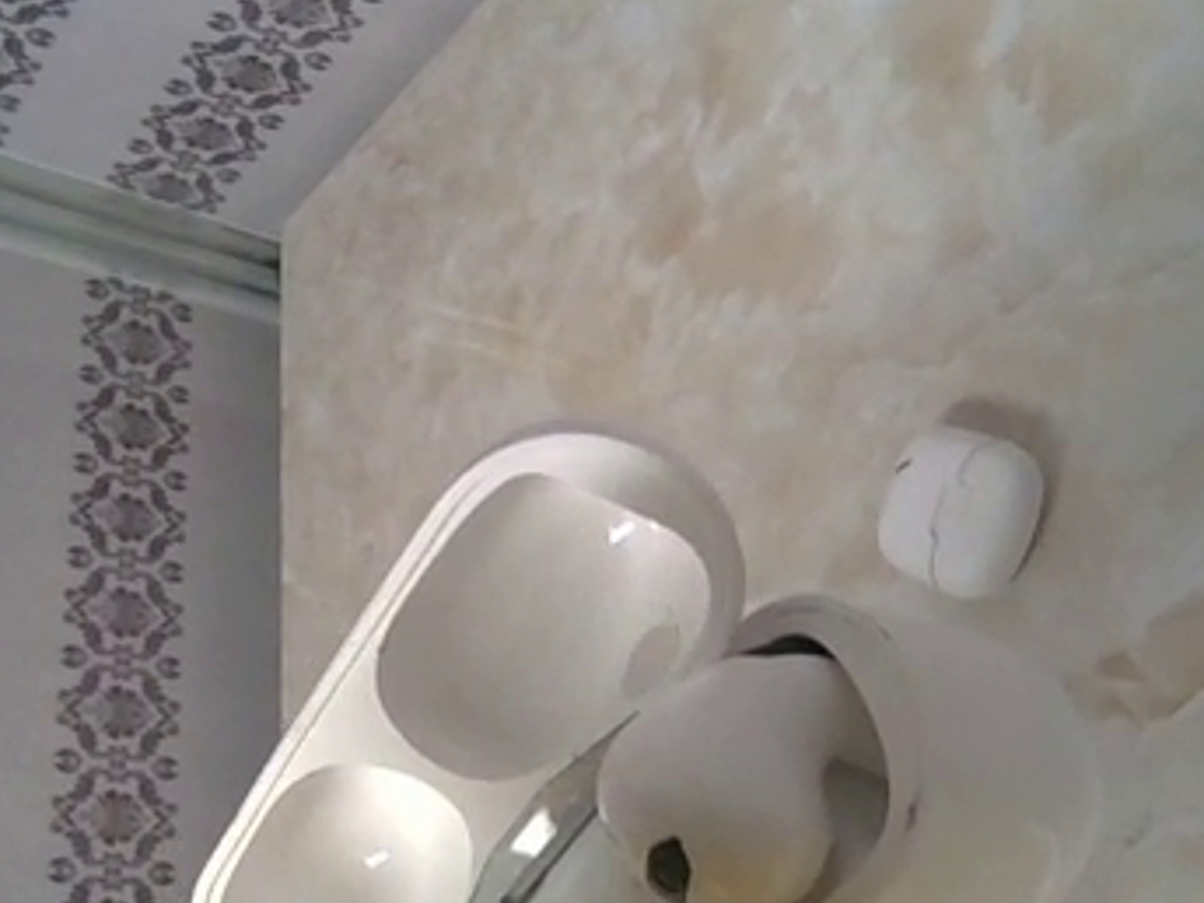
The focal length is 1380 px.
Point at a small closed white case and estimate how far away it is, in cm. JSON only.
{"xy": [964, 505], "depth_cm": 37.8}
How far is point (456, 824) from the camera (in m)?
0.10
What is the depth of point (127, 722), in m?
0.79
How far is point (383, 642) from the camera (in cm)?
9.5
